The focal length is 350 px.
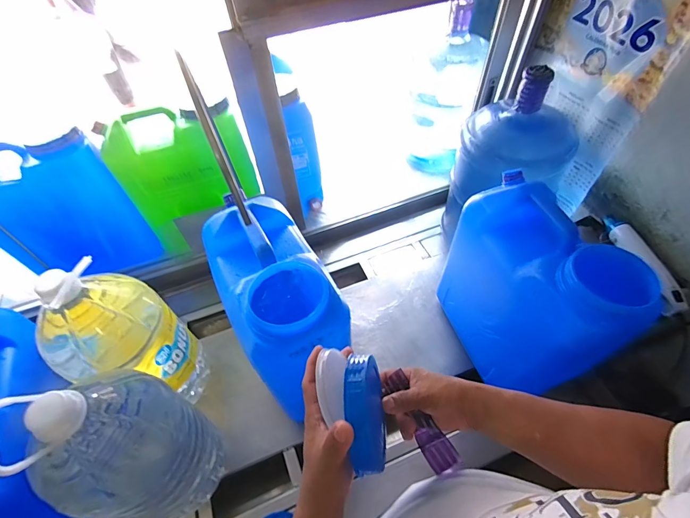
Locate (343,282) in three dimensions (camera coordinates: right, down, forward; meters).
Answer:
(-0.006, 0.074, 1.107)

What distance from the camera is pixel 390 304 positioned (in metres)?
1.001

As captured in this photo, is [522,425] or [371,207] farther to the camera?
[371,207]

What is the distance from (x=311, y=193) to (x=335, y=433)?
90.5 cm

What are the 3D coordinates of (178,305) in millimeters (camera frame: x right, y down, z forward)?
(-483, 135, 1027)

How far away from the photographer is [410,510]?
385mm

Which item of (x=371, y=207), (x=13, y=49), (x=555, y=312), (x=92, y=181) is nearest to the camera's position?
(x=555, y=312)

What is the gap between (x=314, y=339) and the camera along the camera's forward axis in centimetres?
51.6

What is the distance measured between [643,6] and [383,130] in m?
0.883

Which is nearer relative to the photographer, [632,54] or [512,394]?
[512,394]

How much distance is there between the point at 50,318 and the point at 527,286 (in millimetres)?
764

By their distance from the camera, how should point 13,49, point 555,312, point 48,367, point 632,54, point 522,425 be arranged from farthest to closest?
point 13,49 → point 632,54 → point 48,367 → point 555,312 → point 522,425

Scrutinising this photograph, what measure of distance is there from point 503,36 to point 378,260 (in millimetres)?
644

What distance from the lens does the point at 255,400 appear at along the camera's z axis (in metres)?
0.907

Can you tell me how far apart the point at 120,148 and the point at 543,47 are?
3.466ft

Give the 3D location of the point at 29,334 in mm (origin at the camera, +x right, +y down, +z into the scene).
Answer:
(-542, 130, 607)

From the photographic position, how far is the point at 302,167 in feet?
3.374

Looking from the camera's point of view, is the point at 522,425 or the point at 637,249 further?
the point at 637,249

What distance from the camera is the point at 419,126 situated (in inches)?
53.38

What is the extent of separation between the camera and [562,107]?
33.94 inches

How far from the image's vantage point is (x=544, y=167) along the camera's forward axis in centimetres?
81.7

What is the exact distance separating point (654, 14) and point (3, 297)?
1.774 metres

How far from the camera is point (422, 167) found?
1.338m
